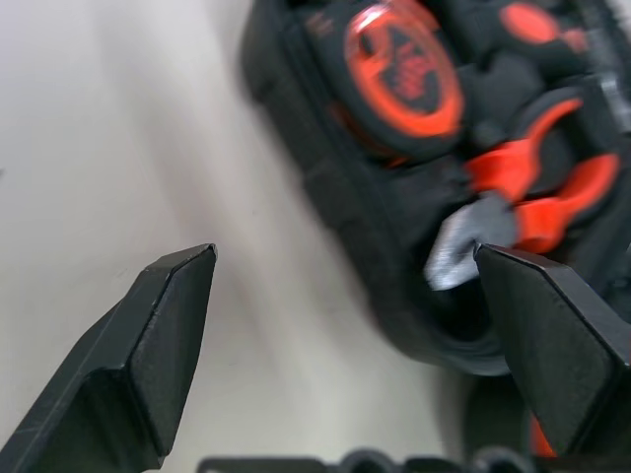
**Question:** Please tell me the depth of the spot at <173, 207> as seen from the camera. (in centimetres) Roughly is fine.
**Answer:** 11 cm, roughly.

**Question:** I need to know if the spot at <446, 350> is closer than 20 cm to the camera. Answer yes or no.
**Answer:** Yes.

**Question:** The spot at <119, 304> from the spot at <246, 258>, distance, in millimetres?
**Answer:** Approximately 52 mm.

